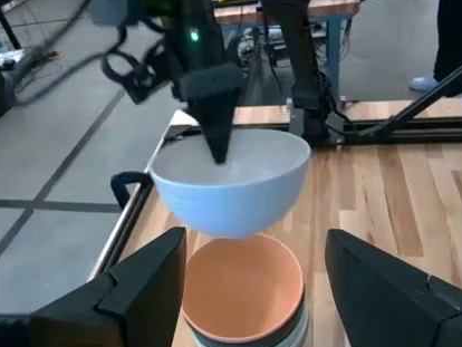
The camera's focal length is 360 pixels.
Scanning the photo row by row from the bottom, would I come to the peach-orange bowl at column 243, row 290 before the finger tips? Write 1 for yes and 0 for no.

1.

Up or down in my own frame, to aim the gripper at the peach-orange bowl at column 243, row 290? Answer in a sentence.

You'd move down.

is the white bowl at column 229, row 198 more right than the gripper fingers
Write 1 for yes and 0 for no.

0

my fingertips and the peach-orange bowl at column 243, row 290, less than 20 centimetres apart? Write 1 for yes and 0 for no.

0

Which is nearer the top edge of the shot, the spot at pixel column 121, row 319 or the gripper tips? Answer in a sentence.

The gripper tips are closer to the top edge than the spot at pixel column 121, row 319.

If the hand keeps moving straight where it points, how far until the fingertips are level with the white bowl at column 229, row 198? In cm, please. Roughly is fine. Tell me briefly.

Approx. 15 centimetres.

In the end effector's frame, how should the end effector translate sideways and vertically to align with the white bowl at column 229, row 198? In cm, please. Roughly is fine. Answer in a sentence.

Go 1 centimetre left and 5 centimetres down.

